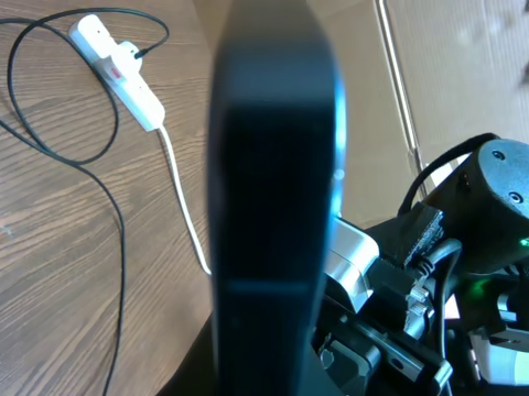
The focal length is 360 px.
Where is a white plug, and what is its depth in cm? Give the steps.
Pixel: (111, 56)
Opposite edges: (108, 83), (138, 58)
Size in the image = √((138 - 108)² + (83 - 58)²) = 39 px
True size ≈ 6.4 cm
Distance from the camera = focal length · true size / size in the image = 360 · 6.4 / 39 = 59.1 cm
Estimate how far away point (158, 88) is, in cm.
72.6
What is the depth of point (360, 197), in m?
1.02
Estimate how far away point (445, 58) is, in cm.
83.9
